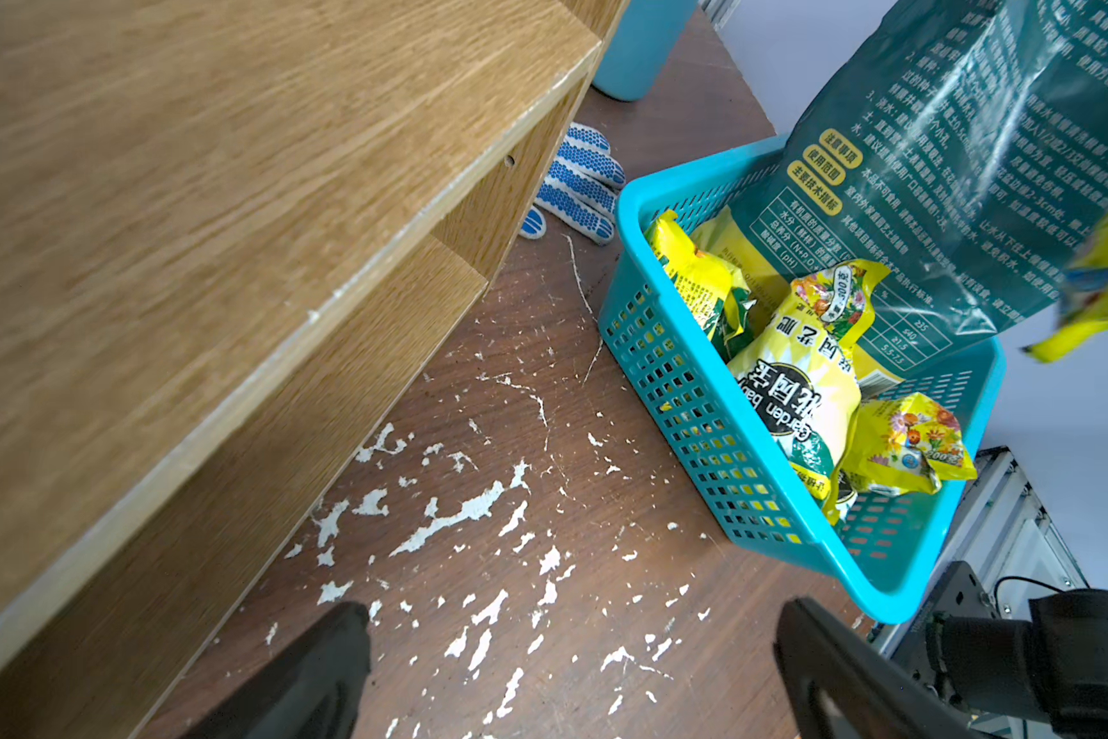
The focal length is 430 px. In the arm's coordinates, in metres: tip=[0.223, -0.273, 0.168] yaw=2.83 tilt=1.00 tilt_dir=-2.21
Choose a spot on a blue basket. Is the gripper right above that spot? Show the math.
Blue basket: at (879, 551)
Spot straight below the gripper: (431, 612)
Error right in the picture ~ 0.241 m
Error up in the picture ~ 0.029 m
Picture right, in the arm's axes = (cos(yaw), sin(yaw)) = (cos(2.83), sin(2.83)) = (-0.952, 0.307)
Picture up, in the arm's axes = (-sin(yaw), cos(yaw)) = (-0.307, -0.952)
Move = error right * picture right + error up * picture up = 0.241 * (-0.952, 0.307) + 0.029 * (-0.307, -0.952) = (-0.238, 0.046) m
Target = tip + move = (0.223, -0.273) + (-0.238, 0.046) = (-0.015, -0.227) m
Length of the move = sqrt((-0.238)**2 + 0.046**2) = 0.242 m
Lined up (within 0.02 m)? 0.242 >= 0.02, so no
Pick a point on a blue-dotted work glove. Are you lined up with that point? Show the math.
Blue-dotted work glove: at (576, 196)
Spot straight below the gripper: (431, 612)
Error right in the picture ~ 0.080 m
Error up in the picture ~ 0.297 m
Picture right, in the arm's axes = (cos(yaw), sin(yaw)) = (cos(2.83), sin(2.83)) = (-0.952, 0.307)
Picture up, in the arm's axes = (-sin(yaw), cos(yaw)) = (-0.307, -0.952)
Move = error right * picture right + error up * picture up = 0.080 * (-0.952, 0.307) + 0.297 * (-0.307, -0.952) = (-0.167, -0.258) m
Target = tip + move = (0.223, -0.273) + (-0.167, -0.258) = (0.056, -0.531) m
Length of the move = sqrt((-0.167)**2 + (-0.258)**2) = 0.307 m
Lined up (within 0.02 m)? 0.307 >= 0.02, so no
